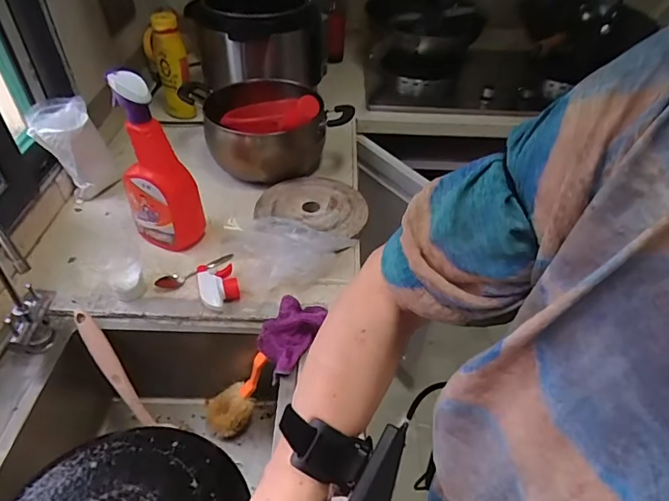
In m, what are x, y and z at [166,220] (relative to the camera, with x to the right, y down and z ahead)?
(-0.278, -0.049, 0.767)

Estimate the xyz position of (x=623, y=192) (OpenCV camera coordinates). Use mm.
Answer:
(136, -27, 218)

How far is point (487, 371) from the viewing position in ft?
0.894

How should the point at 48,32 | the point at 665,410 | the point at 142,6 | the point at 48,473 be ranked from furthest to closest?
the point at 142,6 → the point at 48,32 → the point at 48,473 → the point at 665,410

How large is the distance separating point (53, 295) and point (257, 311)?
314 mm

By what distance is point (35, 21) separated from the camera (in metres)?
0.835

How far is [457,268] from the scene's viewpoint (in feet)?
0.964

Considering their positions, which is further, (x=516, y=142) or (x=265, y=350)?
(x=265, y=350)

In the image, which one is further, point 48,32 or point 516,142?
point 48,32

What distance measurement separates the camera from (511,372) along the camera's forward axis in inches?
10.77

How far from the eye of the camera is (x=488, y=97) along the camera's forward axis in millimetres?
1317

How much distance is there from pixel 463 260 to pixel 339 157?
846 mm

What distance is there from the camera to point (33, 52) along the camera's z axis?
84.6cm

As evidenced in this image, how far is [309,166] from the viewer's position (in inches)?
40.10

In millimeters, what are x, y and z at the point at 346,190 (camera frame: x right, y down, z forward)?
(24, -120, 926)

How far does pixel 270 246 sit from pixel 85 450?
369mm

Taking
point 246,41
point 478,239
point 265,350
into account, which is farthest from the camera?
point 246,41

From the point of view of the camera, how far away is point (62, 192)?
89.0 centimetres

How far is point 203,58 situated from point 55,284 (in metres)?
0.735

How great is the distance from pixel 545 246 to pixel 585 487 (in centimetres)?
12.8

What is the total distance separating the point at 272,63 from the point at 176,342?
78.4 cm

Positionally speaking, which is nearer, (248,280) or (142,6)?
(248,280)

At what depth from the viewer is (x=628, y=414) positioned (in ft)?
0.700
